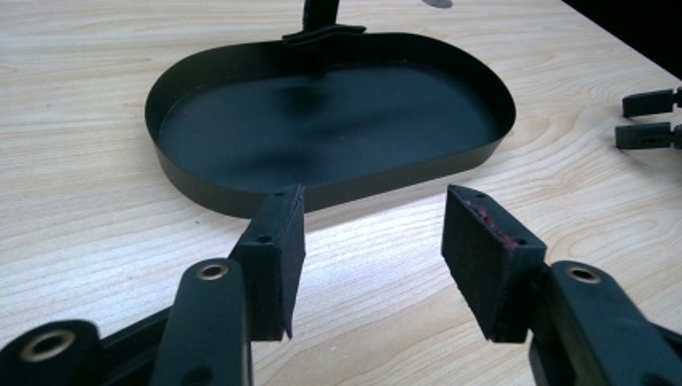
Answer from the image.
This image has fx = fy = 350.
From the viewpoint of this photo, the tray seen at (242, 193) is 202 millimeters away.
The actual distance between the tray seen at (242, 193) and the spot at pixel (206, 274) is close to 138 millimeters.
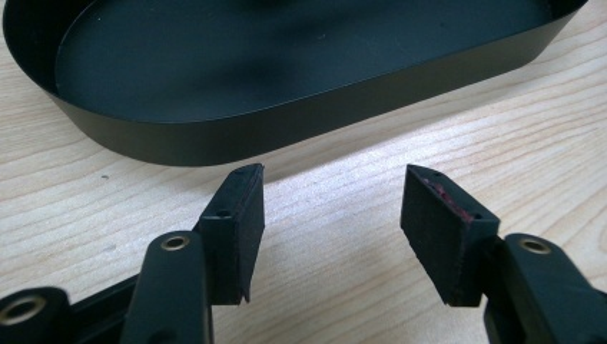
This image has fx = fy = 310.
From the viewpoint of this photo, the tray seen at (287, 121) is 120 millimeters away.
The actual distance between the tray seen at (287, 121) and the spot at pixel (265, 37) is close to 73 millimeters.
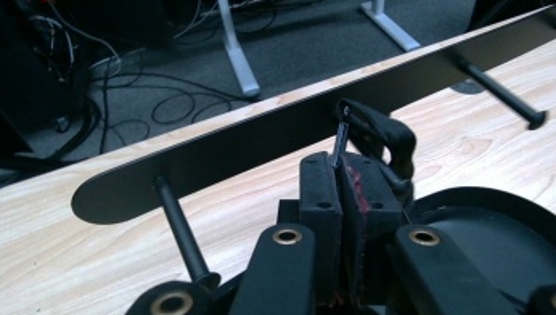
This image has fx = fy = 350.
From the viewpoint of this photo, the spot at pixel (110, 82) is 1619 millimeters away.
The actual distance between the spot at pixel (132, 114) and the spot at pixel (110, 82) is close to 278 millimeters.
